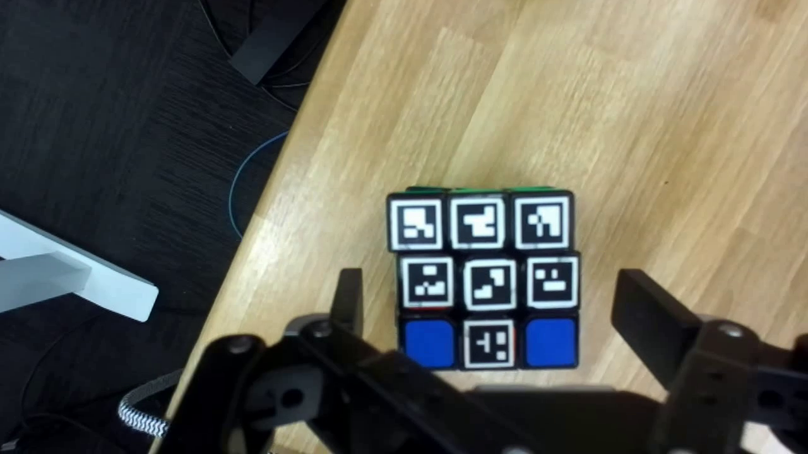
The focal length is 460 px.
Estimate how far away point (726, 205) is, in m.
0.185
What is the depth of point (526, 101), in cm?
18.6
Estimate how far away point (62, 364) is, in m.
0.989
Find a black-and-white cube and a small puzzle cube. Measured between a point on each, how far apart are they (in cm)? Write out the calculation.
Black-and-white cube: pixel (489, 344), depth ≈ 14.1 cm
Small puzzle cube: pixel (481, 243), depth ≈ 13.9 cm
Offset across the image ≈ 3.1 cm
Depth offset = 14.1 − 13.9 = 0.2 cm
Distance = √(offset across the image² + depth offset²) = √(3.1² + 0.2²) = 3.1 cm
